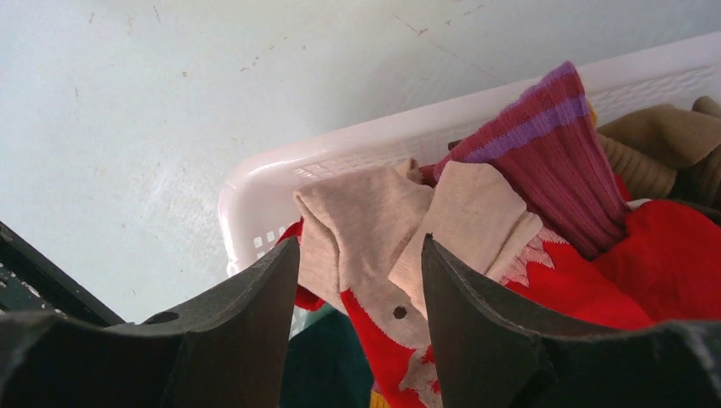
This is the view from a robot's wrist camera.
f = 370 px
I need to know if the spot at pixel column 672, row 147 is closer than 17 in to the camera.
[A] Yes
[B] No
A
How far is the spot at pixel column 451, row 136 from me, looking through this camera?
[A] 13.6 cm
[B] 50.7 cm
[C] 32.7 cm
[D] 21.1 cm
D
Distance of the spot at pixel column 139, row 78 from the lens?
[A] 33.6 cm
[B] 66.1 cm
A
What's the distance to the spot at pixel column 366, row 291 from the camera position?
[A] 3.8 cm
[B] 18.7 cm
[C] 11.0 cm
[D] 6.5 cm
B
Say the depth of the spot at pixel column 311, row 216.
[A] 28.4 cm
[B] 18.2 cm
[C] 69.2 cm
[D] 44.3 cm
B
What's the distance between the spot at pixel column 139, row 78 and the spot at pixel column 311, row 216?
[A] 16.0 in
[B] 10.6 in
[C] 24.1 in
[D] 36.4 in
B
